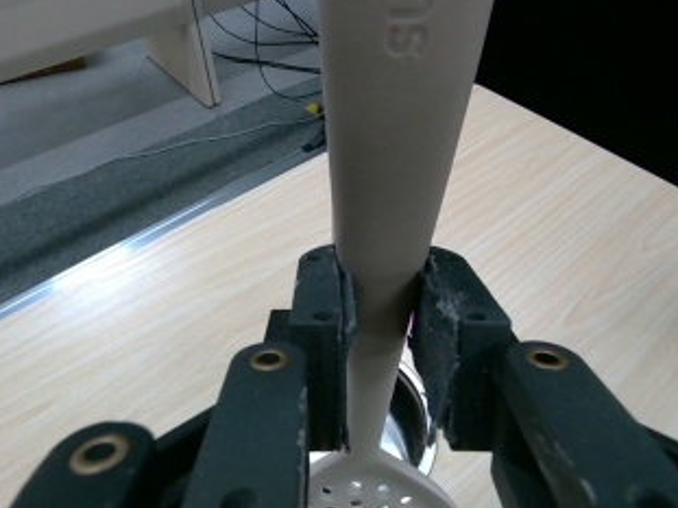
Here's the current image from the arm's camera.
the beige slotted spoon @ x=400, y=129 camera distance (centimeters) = 6.9
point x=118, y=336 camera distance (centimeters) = 42.3
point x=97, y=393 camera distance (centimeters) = 38.8
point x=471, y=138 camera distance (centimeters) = 62.5
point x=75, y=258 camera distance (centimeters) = 122.2
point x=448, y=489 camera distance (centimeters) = 34.6
